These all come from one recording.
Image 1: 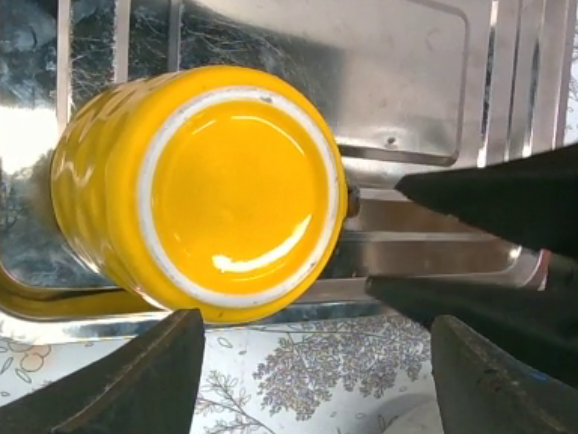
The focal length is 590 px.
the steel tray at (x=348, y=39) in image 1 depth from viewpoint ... 30.5cm.
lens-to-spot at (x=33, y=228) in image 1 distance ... 23.7cm.
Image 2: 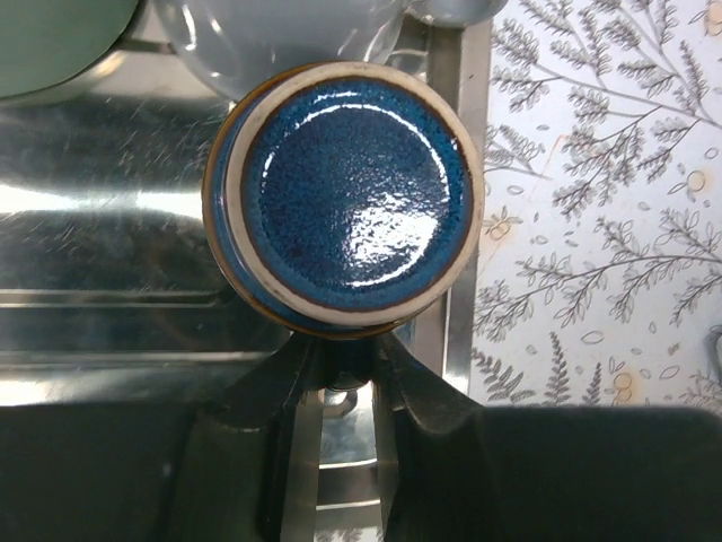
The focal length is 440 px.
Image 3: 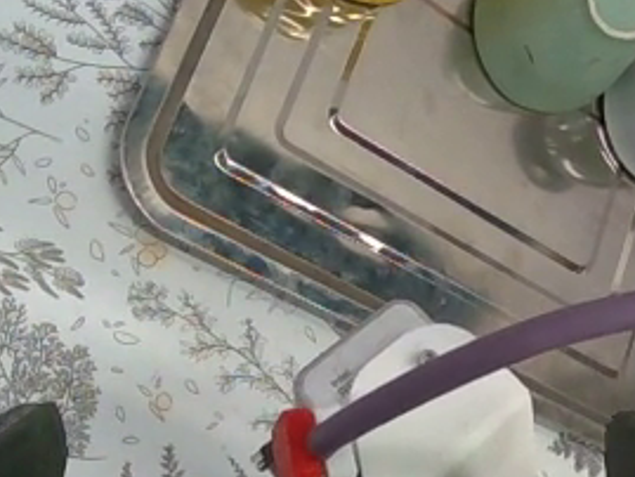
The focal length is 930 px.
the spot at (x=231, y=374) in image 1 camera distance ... 28.6cm.
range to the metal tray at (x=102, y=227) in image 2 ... 15.1cm.
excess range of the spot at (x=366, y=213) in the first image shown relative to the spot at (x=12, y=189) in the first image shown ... 8.7cm.
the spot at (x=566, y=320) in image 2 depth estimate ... 18.8cm.
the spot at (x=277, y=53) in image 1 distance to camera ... 28.5cm.
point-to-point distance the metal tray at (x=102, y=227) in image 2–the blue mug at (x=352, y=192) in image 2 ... 10.7cm.
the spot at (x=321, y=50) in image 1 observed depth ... 29.7cm.
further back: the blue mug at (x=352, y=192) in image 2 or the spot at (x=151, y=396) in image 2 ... The spot at (x=151, y=396) in image 2.
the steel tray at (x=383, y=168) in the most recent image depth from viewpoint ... 46.2cm.
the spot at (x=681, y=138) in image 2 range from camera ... 18.8cm.
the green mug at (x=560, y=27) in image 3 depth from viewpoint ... 45.8cm.
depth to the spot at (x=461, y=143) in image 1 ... 35.1cm.
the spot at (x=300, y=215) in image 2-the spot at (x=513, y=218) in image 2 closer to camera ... The spot at (x=300, y=215) in image 2.
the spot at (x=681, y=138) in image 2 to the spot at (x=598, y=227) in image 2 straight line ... 5.4cm.
